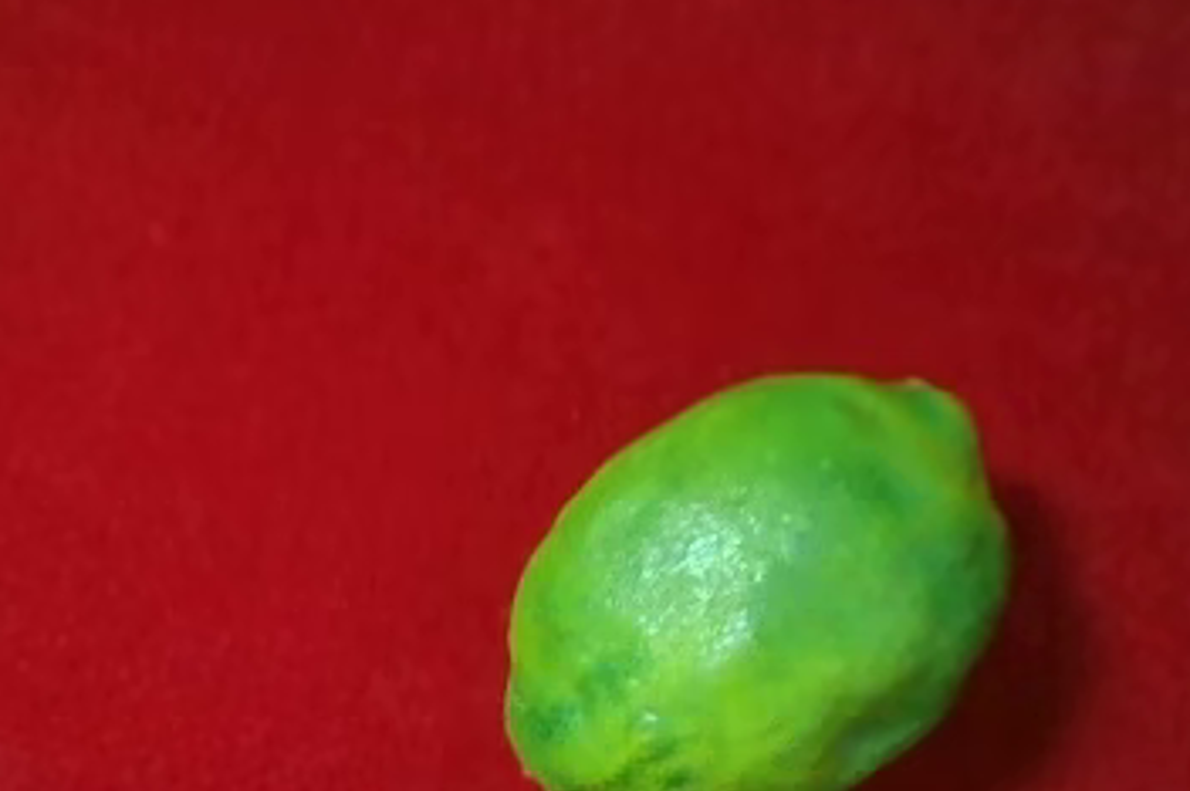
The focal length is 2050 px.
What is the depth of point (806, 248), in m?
0.380
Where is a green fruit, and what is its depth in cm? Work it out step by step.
Position in the image: (762, 600)
Edges: (515, 601), (1002, 601)
Span in the image = 1002 - 515 = 487 px
Actual span: about 7.4 cm
Distance = focal length * actual span / span in the image = 2050 * 7.4 / 487 = 31.1 cm
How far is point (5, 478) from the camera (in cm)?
38.3
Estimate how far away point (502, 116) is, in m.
0.392
